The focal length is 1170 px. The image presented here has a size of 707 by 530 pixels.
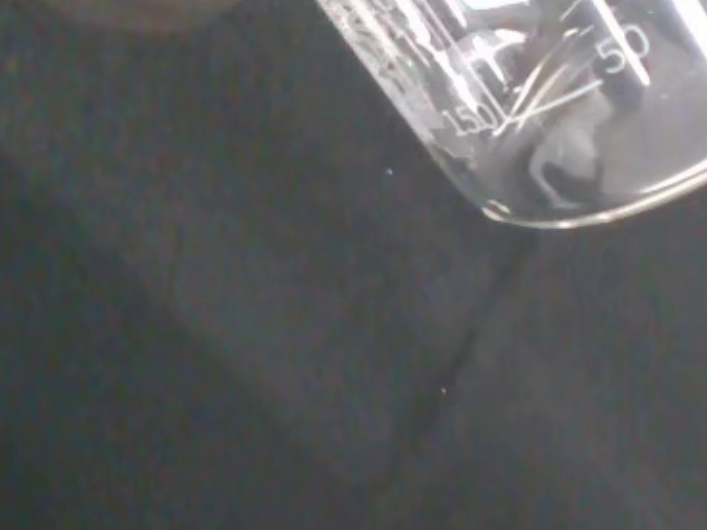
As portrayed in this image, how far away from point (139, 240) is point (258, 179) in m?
0.04

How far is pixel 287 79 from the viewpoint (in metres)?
0.29

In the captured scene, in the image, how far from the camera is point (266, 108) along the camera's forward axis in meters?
0.29

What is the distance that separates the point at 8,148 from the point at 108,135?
0.02 meters

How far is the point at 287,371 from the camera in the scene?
11.54 inches

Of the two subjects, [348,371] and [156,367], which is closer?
[156,367]

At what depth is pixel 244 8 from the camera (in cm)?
28.6

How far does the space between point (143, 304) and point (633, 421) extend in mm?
180

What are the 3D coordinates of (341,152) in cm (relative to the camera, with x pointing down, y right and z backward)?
(-2.9, -0.3, -30.4)

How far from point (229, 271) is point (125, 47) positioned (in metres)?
0.06

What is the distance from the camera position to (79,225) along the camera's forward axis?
260mm

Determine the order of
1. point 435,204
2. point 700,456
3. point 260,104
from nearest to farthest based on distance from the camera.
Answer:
point 260,104 < point 435,204 < point 700,456

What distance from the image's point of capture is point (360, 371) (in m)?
0.31

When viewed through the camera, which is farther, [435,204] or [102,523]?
[435,204]

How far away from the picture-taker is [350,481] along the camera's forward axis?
0.30 meters

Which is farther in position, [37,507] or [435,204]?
[435,204]

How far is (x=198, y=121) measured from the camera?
0.28m

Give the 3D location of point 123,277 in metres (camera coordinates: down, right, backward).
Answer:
(0.003, -0.051, -0.267)

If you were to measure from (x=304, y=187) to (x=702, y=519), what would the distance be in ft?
0.66

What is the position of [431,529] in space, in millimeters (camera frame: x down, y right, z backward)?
(73, 21, -322)

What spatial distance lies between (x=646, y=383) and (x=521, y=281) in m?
0.07

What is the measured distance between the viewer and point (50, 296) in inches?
10.09

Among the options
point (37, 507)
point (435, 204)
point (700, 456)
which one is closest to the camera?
point (37, 507)
